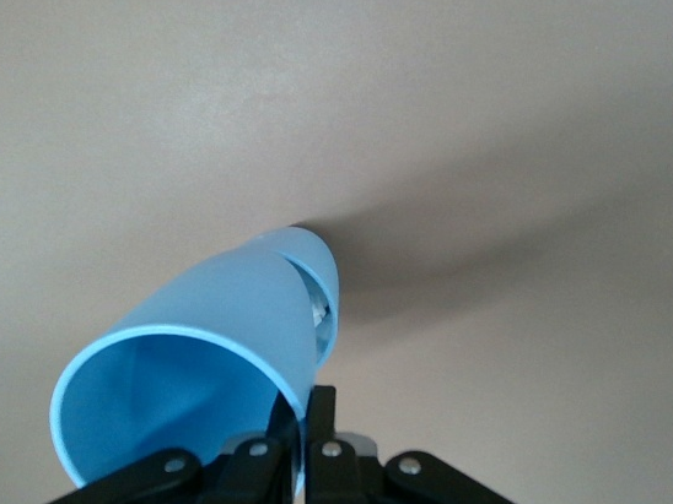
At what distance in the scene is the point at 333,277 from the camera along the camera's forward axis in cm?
29.0

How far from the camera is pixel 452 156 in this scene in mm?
317

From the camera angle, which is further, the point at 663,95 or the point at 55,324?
the point at 55,324

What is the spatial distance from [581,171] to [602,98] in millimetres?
47

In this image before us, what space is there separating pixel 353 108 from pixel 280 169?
6.5cm

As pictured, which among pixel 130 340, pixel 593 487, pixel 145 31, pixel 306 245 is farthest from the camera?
pixel 593 487

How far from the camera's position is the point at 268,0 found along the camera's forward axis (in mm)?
301

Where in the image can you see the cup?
(209, 352)

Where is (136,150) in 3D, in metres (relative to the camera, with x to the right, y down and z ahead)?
(-0.141, -0.072, 0.334)

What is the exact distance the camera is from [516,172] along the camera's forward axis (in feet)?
1.037

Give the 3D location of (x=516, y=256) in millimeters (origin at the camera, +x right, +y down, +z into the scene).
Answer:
(126, 3, 331)

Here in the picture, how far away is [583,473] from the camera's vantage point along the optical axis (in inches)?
14.67

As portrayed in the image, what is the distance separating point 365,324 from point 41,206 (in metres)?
0.256

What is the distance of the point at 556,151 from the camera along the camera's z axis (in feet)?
1.018

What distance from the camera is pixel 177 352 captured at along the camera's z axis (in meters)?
0.208

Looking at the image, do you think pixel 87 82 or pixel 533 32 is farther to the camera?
pixel 87 82

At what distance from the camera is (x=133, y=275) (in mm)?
360

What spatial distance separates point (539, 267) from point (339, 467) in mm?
266
